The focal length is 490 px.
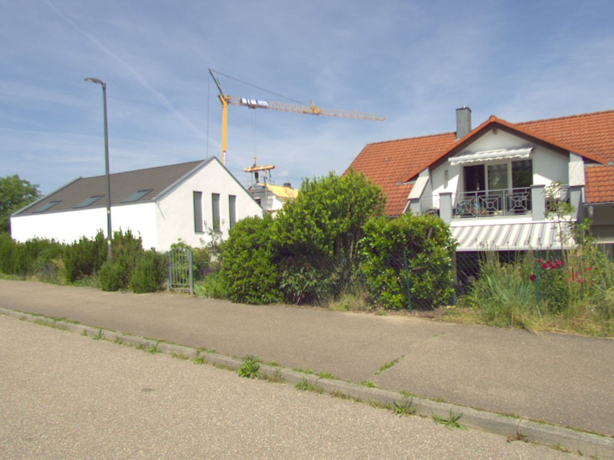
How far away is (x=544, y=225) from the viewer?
14675 millimetres

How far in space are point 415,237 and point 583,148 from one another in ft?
38.3

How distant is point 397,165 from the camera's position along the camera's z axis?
20.5 m

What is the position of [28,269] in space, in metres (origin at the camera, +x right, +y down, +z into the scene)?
(-11.35, 1.54, 19.74)

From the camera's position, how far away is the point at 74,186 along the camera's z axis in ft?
111

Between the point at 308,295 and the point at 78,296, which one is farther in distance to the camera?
the point at 78,296

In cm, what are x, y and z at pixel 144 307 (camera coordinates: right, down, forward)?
(-363, 169, 1079)

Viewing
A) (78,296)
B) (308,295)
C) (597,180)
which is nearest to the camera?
(308,295)

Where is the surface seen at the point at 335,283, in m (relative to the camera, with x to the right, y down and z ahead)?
(0.57, 1.02, 9.56)

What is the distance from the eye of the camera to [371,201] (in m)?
10.1

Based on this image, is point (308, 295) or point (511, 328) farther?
point (308, 295)

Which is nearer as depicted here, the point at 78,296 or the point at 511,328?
the point at 511,328

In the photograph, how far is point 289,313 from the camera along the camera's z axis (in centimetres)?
909

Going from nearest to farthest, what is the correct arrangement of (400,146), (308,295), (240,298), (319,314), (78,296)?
(319,314) < (308,295) < (240,298) < (78,296) < (400,146)

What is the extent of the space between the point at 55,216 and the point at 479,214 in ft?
77.9

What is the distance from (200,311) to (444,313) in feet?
15.8

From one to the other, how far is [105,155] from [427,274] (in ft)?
34.9

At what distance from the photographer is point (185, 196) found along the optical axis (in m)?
26.7

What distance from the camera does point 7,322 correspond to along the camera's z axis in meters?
10.1

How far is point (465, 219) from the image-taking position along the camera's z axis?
16.2 metres

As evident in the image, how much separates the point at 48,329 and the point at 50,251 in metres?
11.3

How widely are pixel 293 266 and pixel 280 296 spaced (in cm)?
72

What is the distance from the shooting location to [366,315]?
8535mm
